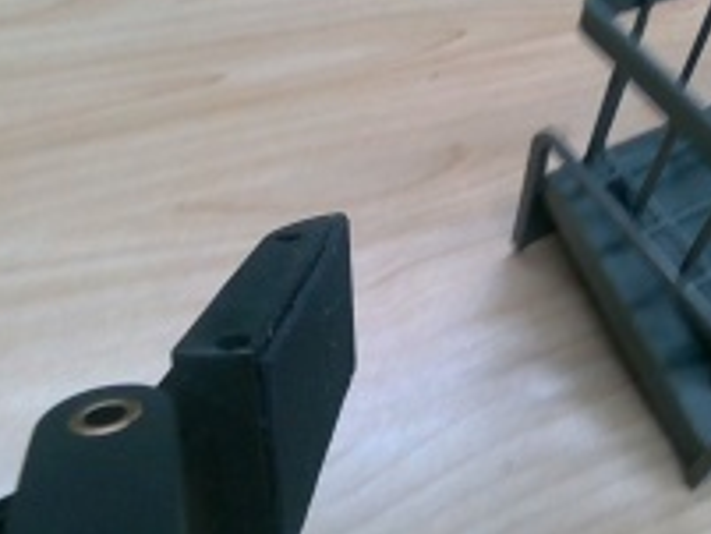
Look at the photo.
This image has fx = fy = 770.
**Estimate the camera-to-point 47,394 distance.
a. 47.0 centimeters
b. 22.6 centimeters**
b.

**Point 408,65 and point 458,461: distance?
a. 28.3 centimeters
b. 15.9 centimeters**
b.

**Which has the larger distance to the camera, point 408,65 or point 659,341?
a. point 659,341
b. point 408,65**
b.

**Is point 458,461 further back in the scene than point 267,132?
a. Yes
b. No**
b.

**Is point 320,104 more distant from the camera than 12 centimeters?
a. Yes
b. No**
a.

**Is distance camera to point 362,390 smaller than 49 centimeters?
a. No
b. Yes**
b.

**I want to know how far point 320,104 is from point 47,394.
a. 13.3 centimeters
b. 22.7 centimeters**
a.

